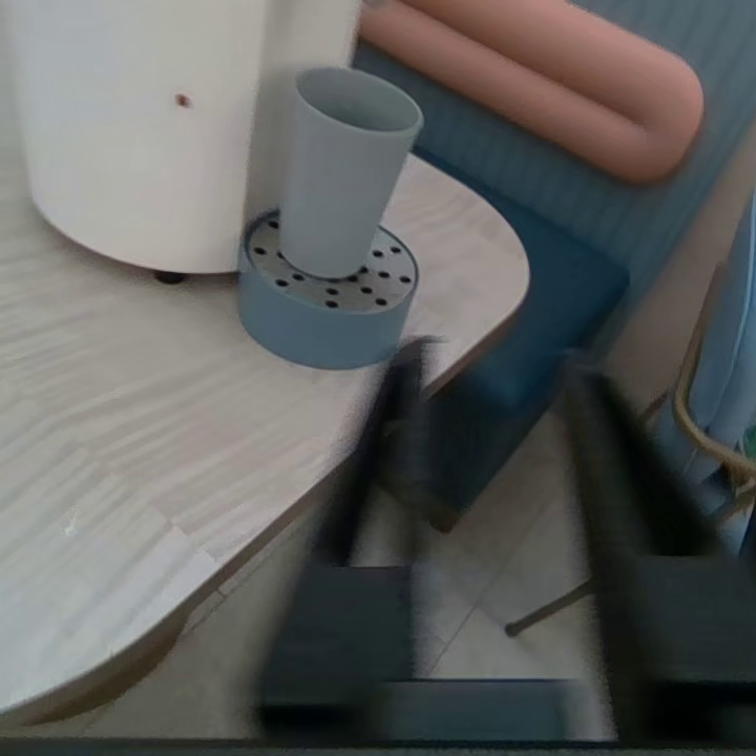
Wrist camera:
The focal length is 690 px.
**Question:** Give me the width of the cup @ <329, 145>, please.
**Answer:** It measures about 2.6 in.

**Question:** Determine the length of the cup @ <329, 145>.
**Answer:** Looks like 5.0 in.

